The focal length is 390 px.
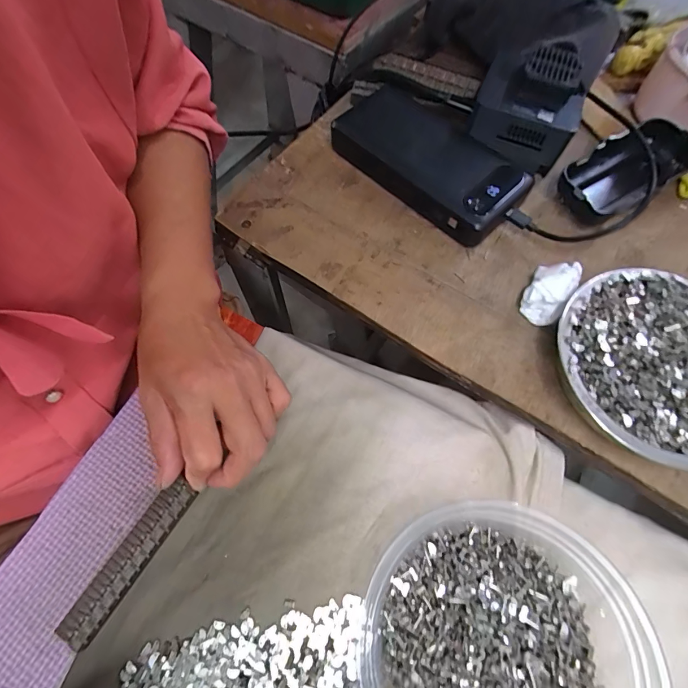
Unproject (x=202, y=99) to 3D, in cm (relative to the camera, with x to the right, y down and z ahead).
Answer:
(-10.9, -18.8, 29.8)

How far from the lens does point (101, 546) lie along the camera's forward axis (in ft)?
0.769

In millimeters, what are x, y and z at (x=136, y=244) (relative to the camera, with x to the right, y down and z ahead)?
(-146, -70, 273)

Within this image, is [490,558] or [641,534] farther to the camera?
[641,534]

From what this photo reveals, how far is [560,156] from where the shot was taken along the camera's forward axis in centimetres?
28.8

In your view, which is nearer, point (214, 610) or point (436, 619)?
point (436, 619)

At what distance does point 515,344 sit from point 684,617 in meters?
0.186

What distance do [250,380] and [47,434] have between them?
158 mm

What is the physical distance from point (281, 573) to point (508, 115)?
13.17 inches

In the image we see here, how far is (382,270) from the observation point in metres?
0.280

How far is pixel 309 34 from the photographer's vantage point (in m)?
0.462

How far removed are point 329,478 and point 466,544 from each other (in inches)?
3.46

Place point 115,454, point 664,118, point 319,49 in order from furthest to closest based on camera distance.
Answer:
point 319,49
point 664,118
point 115,454

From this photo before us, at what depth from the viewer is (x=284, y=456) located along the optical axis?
0.254 metres

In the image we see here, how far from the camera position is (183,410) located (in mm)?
208

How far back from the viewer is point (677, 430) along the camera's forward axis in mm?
219

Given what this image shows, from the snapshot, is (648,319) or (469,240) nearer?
(648,319)

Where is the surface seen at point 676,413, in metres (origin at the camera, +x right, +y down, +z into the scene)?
(0.188, 0.039, 0.219)

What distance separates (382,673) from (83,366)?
273 mm

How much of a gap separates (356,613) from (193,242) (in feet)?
0.840

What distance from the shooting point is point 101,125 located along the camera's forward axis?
0.744 ft

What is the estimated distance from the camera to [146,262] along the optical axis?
0.261m

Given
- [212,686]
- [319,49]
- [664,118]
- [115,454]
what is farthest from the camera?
[319,49]
